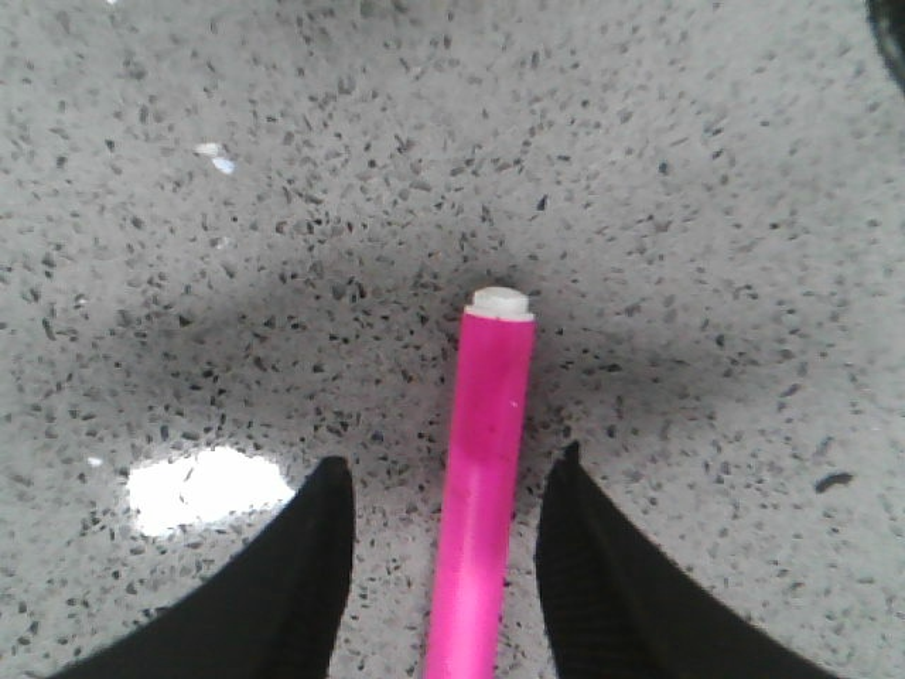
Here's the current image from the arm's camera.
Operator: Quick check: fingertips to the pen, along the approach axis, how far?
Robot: 0.031 m.
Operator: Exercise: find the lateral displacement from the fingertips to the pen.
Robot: Right 0.008 m.
